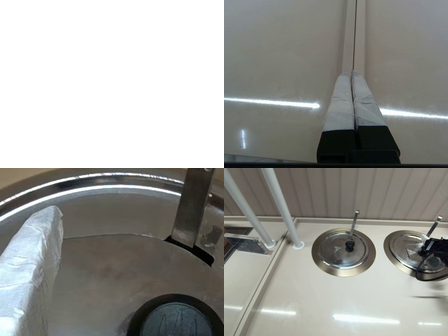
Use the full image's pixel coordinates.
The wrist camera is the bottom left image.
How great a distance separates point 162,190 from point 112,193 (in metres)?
0.033

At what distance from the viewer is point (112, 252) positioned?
8.24 inches

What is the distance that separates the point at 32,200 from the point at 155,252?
0.087m

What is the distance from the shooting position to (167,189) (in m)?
0.227

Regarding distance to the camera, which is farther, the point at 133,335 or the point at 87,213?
the point at 87,213

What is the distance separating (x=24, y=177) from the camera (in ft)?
0.789

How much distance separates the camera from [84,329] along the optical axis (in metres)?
0.187

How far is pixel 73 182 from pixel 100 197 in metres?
0.022

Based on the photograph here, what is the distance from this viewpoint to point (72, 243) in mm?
215

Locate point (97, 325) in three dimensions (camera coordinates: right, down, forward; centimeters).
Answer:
(-0.7, 3.7, 18.7)

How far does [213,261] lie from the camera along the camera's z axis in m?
0.200

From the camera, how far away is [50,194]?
0.235 metres

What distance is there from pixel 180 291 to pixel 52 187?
108 mm

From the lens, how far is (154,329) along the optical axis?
6.31 inches

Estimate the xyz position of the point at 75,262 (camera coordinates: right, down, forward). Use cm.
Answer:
(-2.0, 0.6, 20.8)

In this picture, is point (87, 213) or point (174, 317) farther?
point (87, 213)
